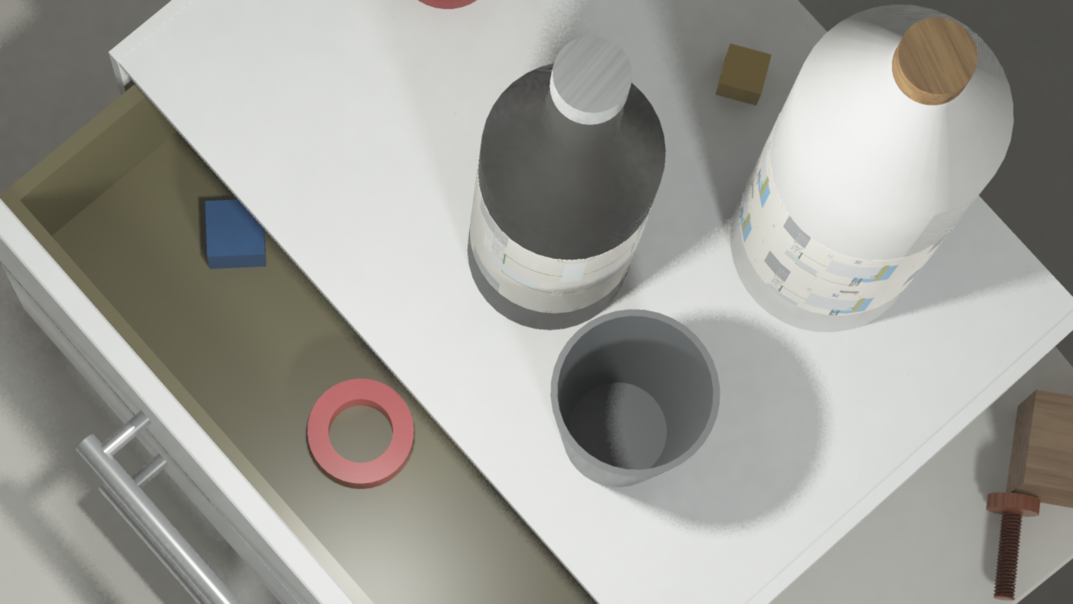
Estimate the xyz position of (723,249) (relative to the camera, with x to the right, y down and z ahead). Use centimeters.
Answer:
(8.8, -2.5, 151.1)

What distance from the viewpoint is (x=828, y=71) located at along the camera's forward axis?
1.27 meters

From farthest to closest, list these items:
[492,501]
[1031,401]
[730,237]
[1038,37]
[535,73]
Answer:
[1038,37]
[1031,401]
[492,501]
[730,237]
[535,73]

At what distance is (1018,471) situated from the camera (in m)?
1.74

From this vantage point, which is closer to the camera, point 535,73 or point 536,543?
point 535,73

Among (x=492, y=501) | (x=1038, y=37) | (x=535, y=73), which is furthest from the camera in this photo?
(x=1038, y=37)

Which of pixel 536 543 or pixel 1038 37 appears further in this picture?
pixel 1038 37

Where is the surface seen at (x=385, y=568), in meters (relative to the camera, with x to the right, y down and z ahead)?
(-0.075, 0.132, 1.601)

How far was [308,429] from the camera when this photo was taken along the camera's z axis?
1594 mm

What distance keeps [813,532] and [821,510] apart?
0.036 ft

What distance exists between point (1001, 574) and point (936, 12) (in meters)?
0.53

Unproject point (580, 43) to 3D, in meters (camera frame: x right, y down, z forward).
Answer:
(0.017, -0.097, 1.214)

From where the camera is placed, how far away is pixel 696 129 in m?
1.52

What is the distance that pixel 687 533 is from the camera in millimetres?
1483

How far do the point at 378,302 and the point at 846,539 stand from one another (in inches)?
14.91

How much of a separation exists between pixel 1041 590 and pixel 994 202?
29.7 centimetres

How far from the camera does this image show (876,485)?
1.49 meters

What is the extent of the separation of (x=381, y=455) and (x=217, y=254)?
0.13 m

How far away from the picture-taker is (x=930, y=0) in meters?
2.49

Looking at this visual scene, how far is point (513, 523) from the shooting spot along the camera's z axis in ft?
5.28

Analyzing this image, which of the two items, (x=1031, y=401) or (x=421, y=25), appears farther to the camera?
(x=1031, y=401)

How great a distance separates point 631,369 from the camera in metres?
1.47

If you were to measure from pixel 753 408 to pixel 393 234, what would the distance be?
18.6 cm
